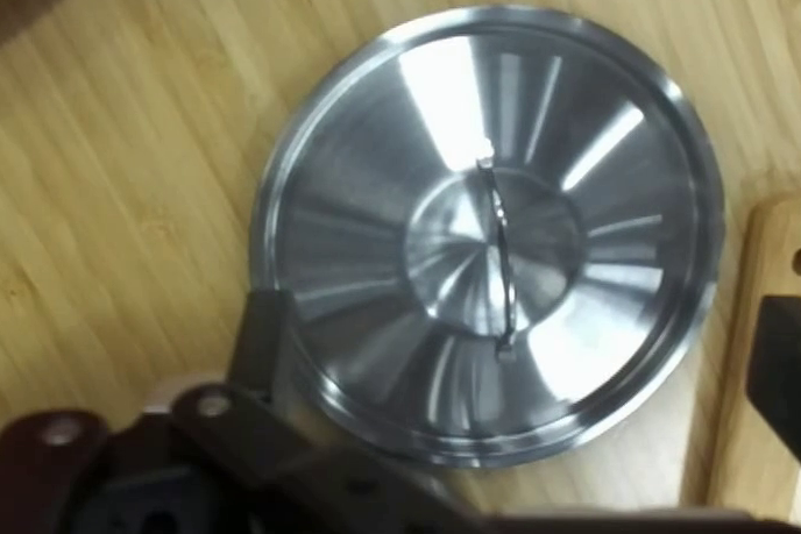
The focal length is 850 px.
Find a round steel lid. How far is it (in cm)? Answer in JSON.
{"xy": [489, 235], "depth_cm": 21.8}
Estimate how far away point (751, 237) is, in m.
0.23
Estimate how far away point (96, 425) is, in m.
0.11
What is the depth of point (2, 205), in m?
0.21
